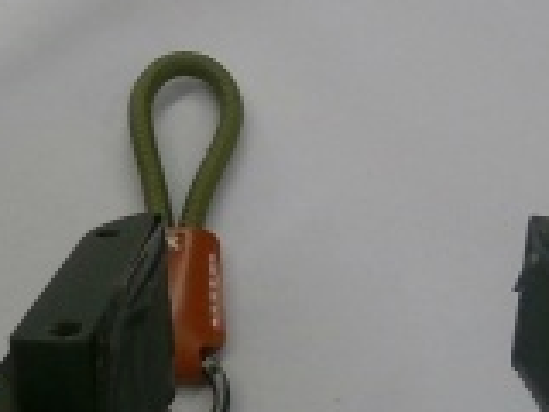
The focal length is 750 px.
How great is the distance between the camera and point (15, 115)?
0.232 metres

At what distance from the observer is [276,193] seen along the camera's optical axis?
0.223 meters

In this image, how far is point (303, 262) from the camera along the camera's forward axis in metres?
0.211

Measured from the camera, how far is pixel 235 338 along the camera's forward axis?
19.7cm

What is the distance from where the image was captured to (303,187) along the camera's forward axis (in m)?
0.225

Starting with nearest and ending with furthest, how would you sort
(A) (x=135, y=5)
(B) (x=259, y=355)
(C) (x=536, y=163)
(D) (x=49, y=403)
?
(D) (x=49, y=403), (B) (x=259, y=355), (C) (x=536, y=163), (A) (x=135, y=5)

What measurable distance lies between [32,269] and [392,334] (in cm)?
10.0

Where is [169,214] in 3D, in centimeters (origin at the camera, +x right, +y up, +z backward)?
(-3.0, -0.3, -21.4)

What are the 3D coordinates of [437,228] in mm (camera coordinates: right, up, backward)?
(48, -7, -220)

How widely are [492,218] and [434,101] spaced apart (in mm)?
46

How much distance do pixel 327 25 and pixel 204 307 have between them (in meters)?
0.117

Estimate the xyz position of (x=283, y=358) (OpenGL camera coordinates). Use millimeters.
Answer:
(2, -41, -195)

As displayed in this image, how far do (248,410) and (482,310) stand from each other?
72mm

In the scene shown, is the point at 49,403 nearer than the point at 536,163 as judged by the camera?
Yes

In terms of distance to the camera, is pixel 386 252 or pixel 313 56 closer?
pixel 386 252

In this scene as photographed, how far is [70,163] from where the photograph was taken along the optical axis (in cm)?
22.4

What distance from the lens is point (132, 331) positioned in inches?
3.49

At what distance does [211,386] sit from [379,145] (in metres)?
0.094

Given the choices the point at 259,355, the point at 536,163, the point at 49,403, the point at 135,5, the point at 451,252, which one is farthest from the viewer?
the point at 135,5

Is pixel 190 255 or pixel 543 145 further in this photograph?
pixel 543 145

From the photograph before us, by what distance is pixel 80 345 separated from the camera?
0.076m

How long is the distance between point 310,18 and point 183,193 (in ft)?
0.270

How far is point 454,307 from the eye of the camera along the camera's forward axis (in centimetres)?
20.7
